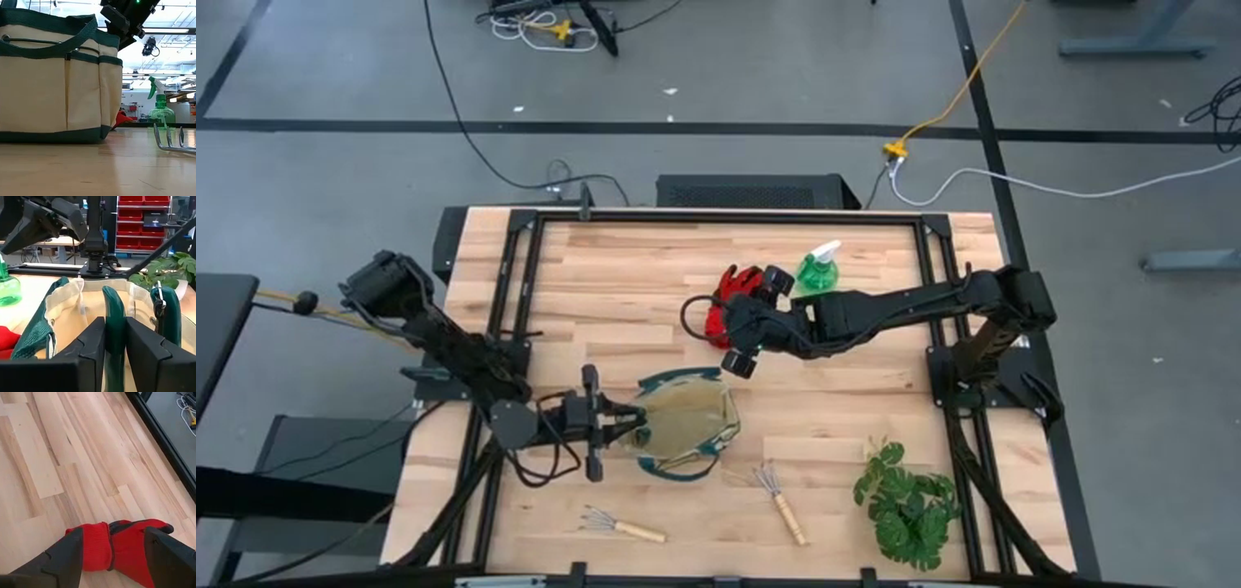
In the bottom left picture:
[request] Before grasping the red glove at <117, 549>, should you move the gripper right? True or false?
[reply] True
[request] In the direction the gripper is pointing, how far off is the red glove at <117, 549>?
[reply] 129 millimeters
